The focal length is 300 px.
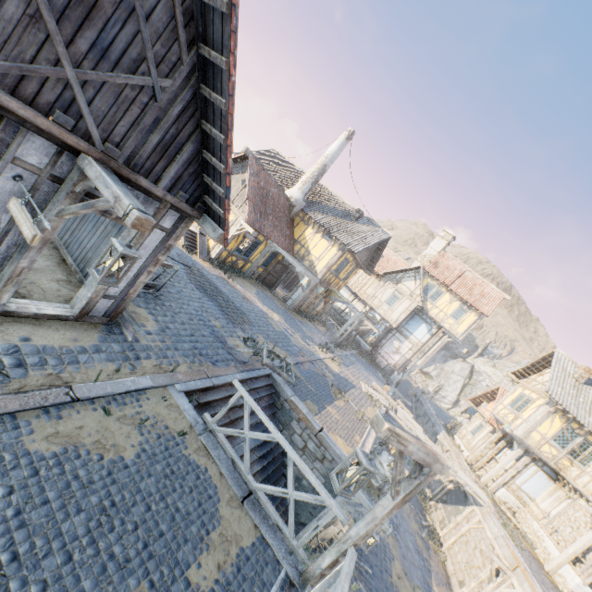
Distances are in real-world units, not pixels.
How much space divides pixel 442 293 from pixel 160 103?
28261 mm

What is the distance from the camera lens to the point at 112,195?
3512 millimetres

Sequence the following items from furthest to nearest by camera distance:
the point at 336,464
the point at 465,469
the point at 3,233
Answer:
the point at 465,469 > the point at 336,464 > the point at 3,233

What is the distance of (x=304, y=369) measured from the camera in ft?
43.0

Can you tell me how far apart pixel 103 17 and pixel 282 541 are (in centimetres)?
752

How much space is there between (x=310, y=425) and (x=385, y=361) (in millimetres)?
21126

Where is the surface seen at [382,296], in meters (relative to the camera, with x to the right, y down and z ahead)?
(8.51, 0.05, 29.11)

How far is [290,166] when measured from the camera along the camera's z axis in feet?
83.4

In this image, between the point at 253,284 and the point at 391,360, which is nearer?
the point at 253,284

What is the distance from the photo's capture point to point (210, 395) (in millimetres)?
7102

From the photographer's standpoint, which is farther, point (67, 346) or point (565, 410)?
point (565, 410)

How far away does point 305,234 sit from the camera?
21344 millimetres

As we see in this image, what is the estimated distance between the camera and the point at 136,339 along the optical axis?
653cm

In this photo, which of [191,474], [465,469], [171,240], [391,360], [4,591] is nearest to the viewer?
[4,591]

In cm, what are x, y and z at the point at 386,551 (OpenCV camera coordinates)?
(381, 1080, 1250)

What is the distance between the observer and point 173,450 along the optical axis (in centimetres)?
493

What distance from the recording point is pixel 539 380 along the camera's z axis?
20.1 meters

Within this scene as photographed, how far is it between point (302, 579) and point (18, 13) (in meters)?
7.79

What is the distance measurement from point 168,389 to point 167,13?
19.3 ft

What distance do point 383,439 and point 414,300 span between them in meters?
26.4

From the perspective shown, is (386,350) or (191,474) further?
(386,350)

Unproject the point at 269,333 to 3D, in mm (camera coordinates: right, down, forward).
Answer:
(-1206, 1714, 13539)

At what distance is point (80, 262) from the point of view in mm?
6840
